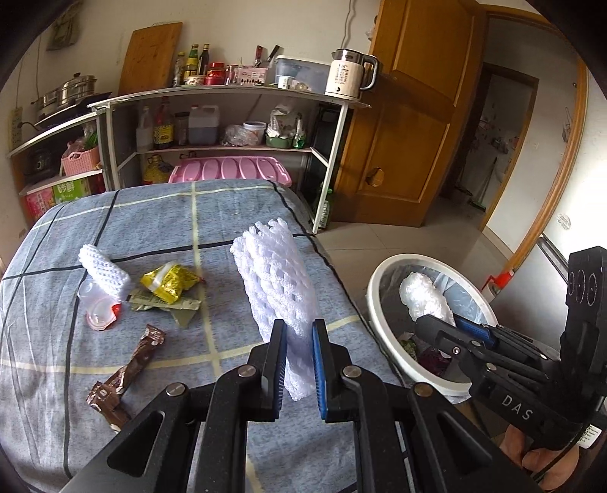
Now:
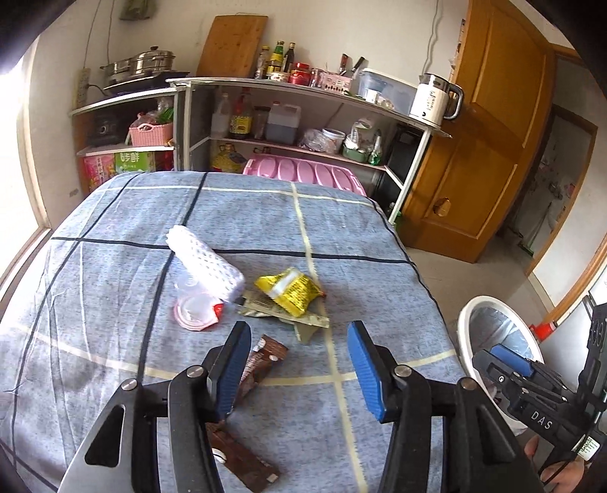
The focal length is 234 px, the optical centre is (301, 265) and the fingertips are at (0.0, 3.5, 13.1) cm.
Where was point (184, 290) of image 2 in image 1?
[93, 298]
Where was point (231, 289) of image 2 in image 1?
[120, 289]
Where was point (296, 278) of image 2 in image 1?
[170, 269]
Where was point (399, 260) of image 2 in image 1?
[293, 234]
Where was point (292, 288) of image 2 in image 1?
[167, 278]
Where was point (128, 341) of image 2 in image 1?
[58, 349]
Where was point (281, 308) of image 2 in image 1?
[158, 298]
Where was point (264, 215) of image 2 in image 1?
[162, 219]
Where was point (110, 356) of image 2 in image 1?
[48, 363]
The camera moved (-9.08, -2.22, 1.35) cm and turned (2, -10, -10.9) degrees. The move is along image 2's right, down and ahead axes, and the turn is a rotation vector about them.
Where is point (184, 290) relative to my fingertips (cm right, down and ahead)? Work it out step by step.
Same point in image 1: (93, 298)
Lens distortion: too large to triangulate
Depth by eye ≈ 21.6 cm
Right of the camera ≈ -11.9 cm
Down from the camera ≈ 2.5 cm
Offset = (right, down, depth) - fingertips = (-11.9, 2.5, 21.6) - (0.0, 3.5, 13.1) = (-11.9, -1.0, 8.5) cm
Between the fingers? no
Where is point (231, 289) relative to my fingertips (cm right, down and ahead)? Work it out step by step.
Same point in image 1: (120, 289)
Lens distortion: too large to triangulate
Depth by eye ≈ 20.2 cm
Right of the camera ≈ -6.2 cm
Down from the camera ≈ 2.1 cm
Offset = (right, down, depth) - fingertips = (-6.2, 2.1, 20.2) - (0.0, 3.5, 13.1) = (-6.2, -1.4, 7.1) cm
Between the fingers? no
